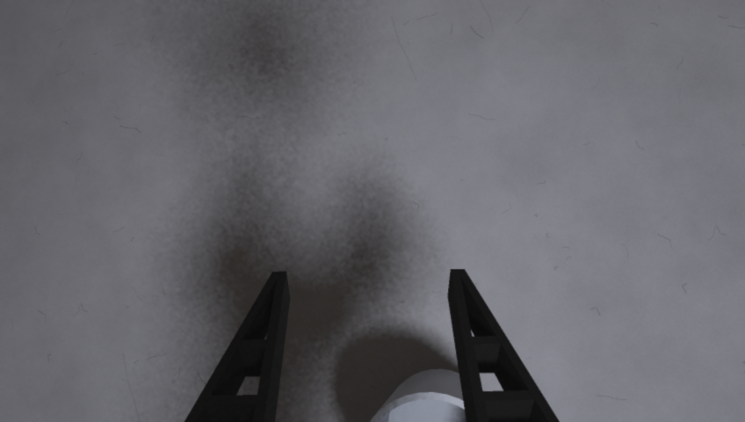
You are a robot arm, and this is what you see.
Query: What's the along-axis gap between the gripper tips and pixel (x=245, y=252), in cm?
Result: 19.1 cm.
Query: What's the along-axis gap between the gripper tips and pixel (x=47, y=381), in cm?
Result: 14.3 cm.
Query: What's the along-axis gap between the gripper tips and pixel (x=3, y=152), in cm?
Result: 27.1 cm.
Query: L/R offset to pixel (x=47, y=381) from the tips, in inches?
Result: 8.6 in to the left.
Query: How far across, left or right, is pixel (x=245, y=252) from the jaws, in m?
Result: 0.081 m to the left.
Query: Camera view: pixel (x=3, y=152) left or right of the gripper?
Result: Left.
